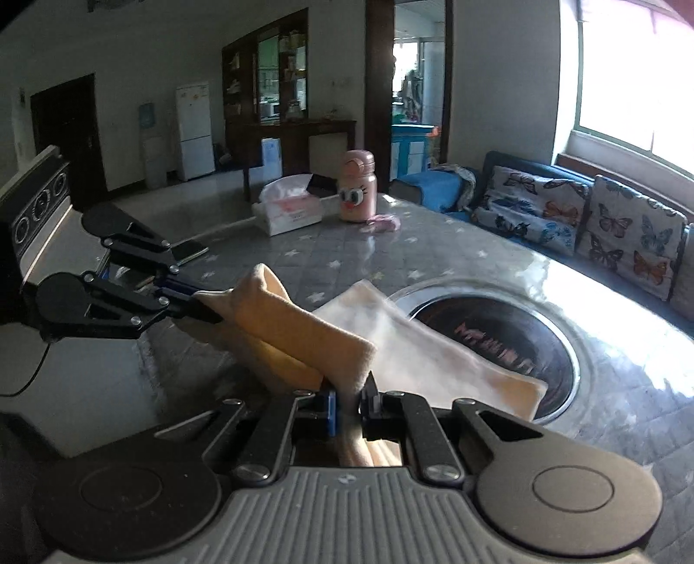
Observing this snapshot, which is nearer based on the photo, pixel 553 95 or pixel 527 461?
pixel 527 461

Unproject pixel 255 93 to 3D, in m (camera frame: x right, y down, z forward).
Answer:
(-1.295, -2.942, 3.747)

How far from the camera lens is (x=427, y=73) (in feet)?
11.200

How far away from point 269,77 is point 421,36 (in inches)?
86.22

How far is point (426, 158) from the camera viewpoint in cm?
355.7

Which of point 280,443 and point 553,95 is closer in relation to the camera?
point 280,443

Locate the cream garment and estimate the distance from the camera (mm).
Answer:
(304, 334), 150 mm

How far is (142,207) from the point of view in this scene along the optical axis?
322.5 cm

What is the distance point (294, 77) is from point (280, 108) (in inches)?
17.13

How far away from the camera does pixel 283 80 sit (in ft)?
10.194

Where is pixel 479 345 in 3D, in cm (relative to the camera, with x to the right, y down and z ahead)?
(16.1, 5.4, 36.8)

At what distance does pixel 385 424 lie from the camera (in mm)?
92

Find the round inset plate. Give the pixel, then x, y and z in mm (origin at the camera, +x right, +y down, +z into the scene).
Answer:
(512,343), at (209, 53, 368)

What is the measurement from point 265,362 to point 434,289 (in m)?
0.351

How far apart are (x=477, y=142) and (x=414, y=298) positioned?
1.949m

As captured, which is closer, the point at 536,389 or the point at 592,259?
the point at 536,389

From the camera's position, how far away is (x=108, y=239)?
202mm

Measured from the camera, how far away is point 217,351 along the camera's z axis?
1.167 ft

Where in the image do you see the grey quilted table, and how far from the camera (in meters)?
[456, 256], 0.562 meters

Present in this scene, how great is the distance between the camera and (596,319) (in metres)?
0.403
